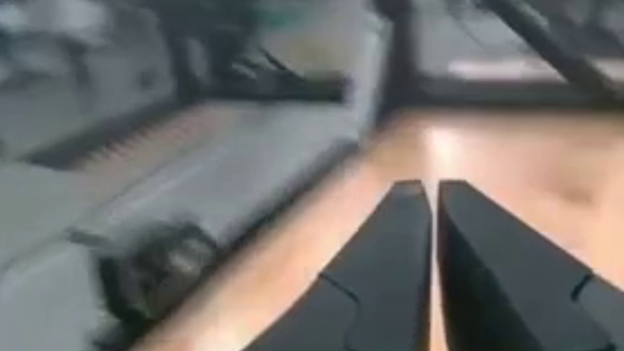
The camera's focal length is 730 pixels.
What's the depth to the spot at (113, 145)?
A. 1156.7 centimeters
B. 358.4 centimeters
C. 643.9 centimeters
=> B
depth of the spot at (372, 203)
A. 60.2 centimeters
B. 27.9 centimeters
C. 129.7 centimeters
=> A
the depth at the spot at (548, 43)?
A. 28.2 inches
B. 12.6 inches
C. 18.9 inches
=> A
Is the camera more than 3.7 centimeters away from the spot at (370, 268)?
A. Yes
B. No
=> A
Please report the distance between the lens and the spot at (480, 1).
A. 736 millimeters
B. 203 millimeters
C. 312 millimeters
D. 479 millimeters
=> A
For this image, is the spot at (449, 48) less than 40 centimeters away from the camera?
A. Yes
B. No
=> B
